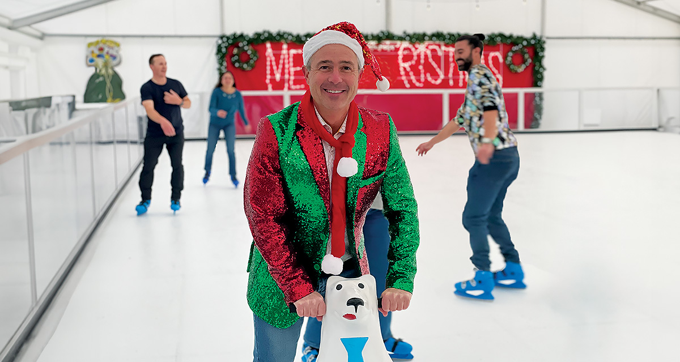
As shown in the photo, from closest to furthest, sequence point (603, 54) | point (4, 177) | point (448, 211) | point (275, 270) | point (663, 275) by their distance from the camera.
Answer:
point (275, 270) → point (4, 177) → point (663, 275) → point (448, 211) → point (603, 54)

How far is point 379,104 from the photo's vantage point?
514 inches

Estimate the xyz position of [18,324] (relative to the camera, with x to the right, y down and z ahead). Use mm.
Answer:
(-1293, 577, 2488)

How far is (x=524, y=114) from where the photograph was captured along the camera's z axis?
13336 millimetres

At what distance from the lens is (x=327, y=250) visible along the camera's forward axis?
4.83 feet

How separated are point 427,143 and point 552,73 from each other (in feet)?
45.2

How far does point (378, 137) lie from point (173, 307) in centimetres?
198

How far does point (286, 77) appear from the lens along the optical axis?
14.3 m

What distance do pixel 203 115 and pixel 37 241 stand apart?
33.3ft

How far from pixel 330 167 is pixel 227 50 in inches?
518

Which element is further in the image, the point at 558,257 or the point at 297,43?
the point at 297,43

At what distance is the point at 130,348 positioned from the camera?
2.57 meters

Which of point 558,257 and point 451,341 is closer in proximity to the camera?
point 451,341

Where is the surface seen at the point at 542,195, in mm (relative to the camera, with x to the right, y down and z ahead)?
(1957, 137, 5984)

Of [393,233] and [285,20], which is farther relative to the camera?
[285,20]

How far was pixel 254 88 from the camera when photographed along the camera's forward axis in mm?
14266

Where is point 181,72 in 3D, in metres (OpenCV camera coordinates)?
(-3.62, -2.47, 14.12)

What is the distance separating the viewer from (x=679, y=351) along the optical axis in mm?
2447

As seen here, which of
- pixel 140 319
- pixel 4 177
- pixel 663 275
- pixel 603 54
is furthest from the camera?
pixel 603 54

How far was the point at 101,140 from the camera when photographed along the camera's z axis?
5410 millimetres

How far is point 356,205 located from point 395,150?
16 cm

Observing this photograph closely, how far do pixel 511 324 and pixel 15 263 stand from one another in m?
2.09

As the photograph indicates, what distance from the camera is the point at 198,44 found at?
14125 millimetres
